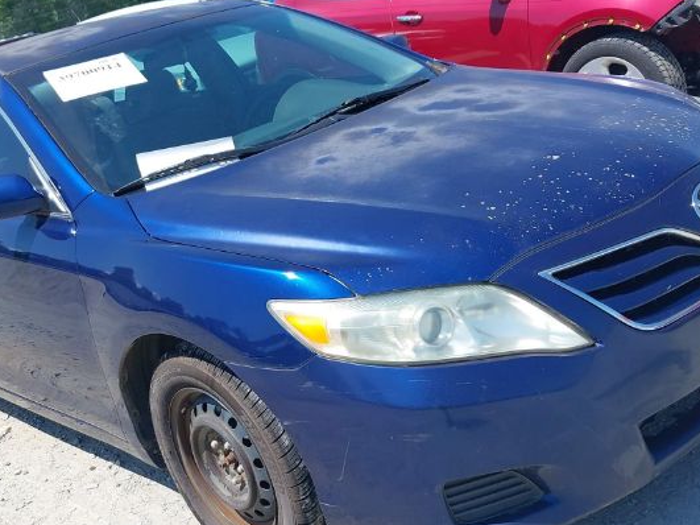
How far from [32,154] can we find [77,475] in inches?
55.8

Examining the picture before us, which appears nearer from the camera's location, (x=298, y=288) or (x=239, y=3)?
(x=298, y=288)

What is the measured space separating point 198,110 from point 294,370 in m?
1.37

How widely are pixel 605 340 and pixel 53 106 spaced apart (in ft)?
6.89

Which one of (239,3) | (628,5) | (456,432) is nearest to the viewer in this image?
(456,432)

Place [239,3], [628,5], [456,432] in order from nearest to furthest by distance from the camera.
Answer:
[456,432]
[239,3]
[628,5]

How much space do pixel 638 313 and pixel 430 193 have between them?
619 mm

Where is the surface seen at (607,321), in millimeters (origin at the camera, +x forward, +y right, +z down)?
(2404, 616, 142)

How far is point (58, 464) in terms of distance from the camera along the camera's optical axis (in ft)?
13.5

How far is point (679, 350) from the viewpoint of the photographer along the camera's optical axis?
2519mm

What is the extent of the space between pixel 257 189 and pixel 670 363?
4.07ft

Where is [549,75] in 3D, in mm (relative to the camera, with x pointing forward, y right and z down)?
(3722, 733, -689)

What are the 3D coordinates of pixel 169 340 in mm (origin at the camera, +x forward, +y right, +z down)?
(2880, -538, 234)

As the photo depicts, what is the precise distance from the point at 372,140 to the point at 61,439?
220cm

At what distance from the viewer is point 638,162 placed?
278 centimetres

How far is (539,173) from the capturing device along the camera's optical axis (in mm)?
2721

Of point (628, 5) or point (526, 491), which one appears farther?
point (628, 5)

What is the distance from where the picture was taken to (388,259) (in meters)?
2.45

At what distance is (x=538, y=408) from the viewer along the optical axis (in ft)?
7.73

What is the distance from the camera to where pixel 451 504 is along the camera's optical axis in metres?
2.46

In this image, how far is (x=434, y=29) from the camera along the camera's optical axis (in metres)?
6.94

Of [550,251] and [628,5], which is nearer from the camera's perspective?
[550,251]

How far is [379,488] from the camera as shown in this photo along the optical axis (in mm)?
2477
